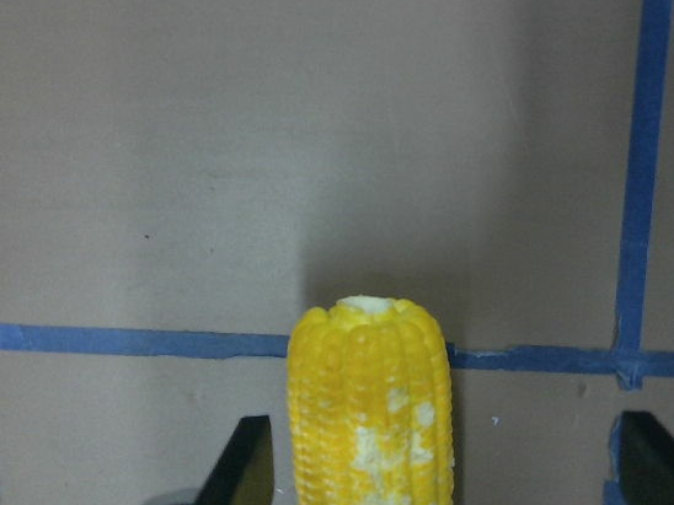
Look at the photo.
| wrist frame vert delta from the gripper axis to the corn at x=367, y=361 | 1.9 cm up |
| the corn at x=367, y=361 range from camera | 15.9 cm |
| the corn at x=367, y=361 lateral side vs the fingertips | left |
